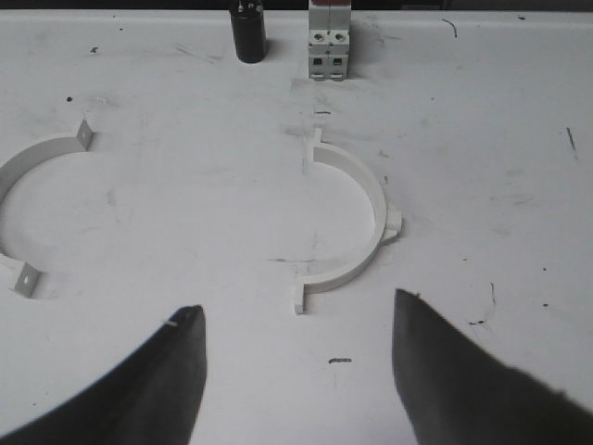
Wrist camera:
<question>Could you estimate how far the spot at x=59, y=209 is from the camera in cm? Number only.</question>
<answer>36.9</answer>
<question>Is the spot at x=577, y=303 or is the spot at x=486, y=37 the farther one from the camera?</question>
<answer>spot at x=486, y=37</answer>
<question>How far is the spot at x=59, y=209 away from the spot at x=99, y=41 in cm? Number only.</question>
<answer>19.3</answer>
